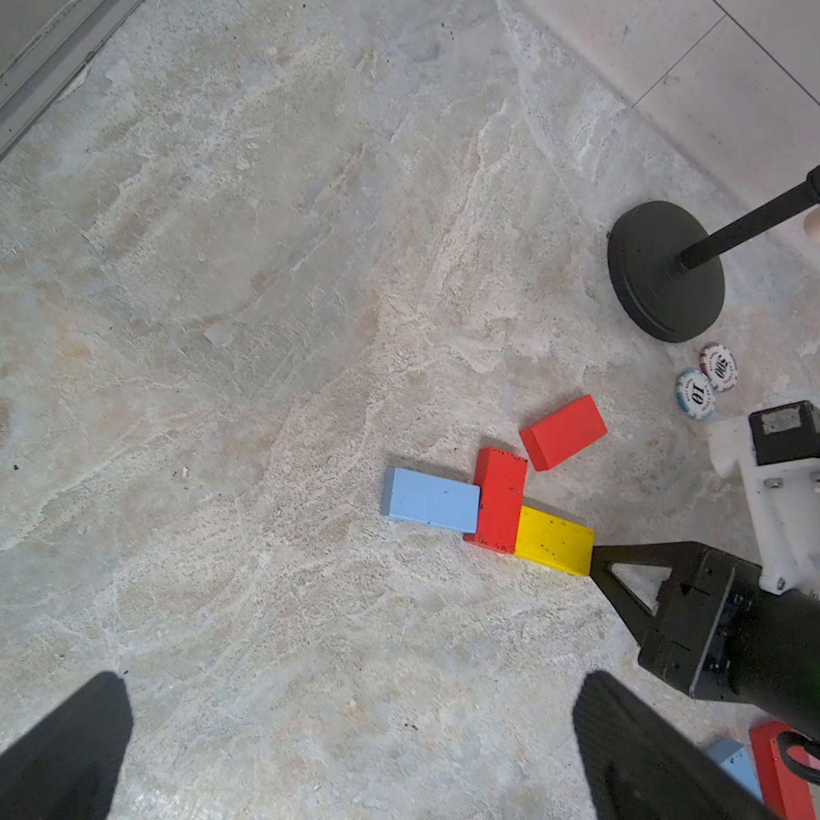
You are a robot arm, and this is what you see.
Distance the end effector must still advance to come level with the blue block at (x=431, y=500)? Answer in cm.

17.1 centimeters

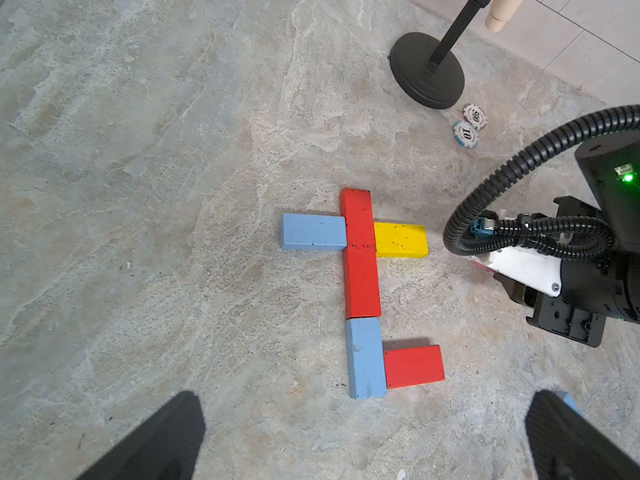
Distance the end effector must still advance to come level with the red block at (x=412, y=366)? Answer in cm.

15.0 centimeters

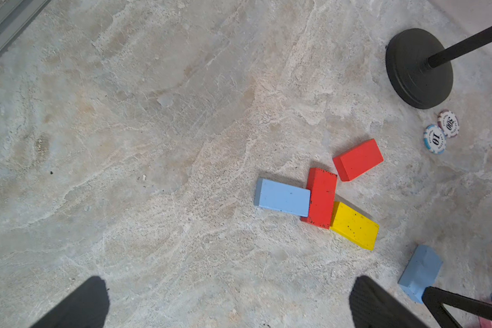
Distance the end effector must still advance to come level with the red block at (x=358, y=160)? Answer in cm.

19.8 centimeters

